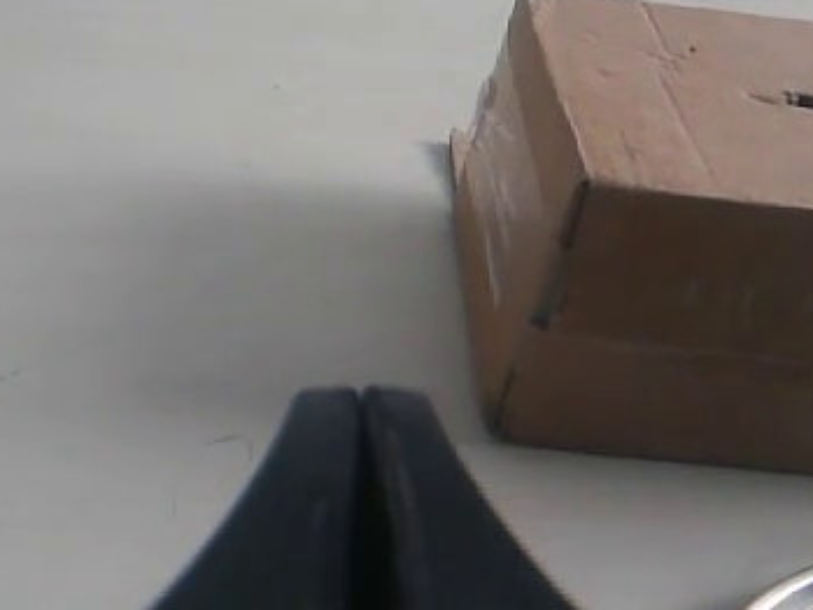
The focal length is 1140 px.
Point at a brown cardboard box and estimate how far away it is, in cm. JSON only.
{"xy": [774, 243], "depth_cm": 32.7}
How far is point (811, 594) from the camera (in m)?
0.33
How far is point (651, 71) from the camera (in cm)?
38.2
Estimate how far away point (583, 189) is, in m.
0.32
